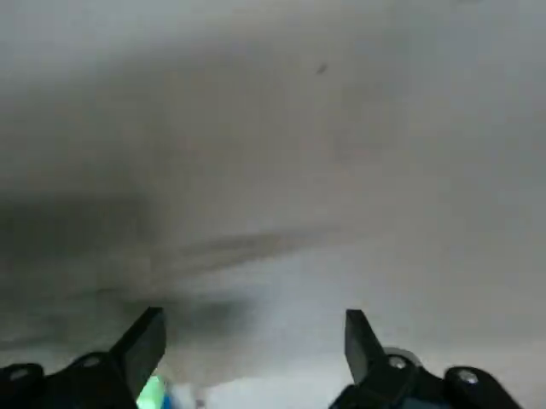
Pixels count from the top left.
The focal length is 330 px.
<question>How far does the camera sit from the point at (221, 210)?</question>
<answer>Its depth is about 18.8 cm.</answer>
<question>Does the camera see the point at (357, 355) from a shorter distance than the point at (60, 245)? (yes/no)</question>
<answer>yes</answer>
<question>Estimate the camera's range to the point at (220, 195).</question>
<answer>Close to 18.4 cm.</answer>
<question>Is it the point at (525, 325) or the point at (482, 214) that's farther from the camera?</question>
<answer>The point at (525, 325) sits farther back.</answer>
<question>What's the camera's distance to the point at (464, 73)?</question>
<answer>It's 16.0 cm away.</answer>
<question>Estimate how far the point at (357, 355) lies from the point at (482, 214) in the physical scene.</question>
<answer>Close to 13.0 cm.</answer>
